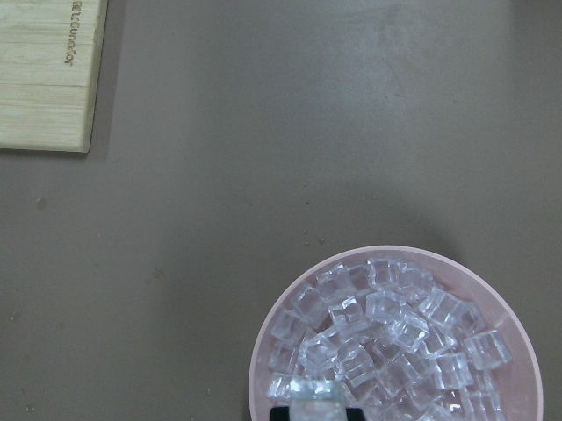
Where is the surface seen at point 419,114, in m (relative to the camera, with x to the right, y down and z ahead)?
(0.134, -0.093, 0.397)

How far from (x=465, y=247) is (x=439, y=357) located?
0.114m

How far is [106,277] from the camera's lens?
0.405 m

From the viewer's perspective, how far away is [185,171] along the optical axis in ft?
1.345

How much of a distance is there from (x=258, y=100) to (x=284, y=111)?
30mm

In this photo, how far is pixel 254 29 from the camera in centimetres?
42.0

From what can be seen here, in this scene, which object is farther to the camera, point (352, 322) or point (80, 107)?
point (80, 107)

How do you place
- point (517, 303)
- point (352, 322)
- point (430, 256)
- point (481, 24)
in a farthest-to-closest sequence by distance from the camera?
point (481, 24)
point (517, 303)
point (352, 322)
point (430, 256)

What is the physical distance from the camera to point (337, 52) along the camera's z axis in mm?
410

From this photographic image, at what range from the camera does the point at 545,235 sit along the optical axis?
0.377m

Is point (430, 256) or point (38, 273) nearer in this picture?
point (430, 256)

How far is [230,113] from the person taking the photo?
412 mm

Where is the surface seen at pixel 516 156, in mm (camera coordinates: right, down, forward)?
(223, -50, 386)

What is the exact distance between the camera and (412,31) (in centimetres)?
40.6

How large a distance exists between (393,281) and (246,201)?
6.42 inches

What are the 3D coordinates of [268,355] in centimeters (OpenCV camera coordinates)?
(-1.1, 11.3, 31.4)

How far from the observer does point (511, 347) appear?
0.969 ft

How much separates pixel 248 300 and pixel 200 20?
29.3cm

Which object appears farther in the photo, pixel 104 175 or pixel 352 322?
pixel 104 175

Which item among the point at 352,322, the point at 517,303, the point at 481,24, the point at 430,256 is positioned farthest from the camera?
the point at 481,24

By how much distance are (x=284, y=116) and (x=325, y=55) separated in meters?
0.075

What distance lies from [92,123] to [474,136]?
0.384m

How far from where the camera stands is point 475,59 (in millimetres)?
399
